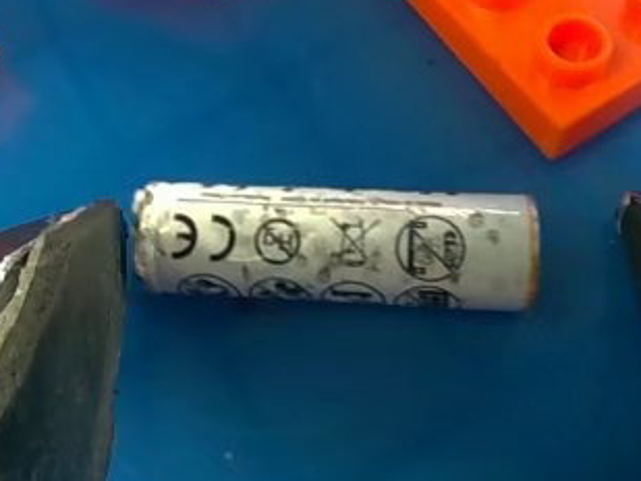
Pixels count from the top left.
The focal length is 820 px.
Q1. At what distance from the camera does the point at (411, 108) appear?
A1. 11.2 centimeters

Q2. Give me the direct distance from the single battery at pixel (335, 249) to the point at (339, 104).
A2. 2.7 centimeters

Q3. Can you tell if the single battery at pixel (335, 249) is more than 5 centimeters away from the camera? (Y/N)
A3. Y

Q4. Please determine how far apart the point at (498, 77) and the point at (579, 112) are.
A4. 1.1 centimeters

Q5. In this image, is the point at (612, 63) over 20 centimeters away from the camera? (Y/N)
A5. N

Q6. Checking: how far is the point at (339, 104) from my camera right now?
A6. 11.3 centimeters

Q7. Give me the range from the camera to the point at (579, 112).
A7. 10.0 centimeters

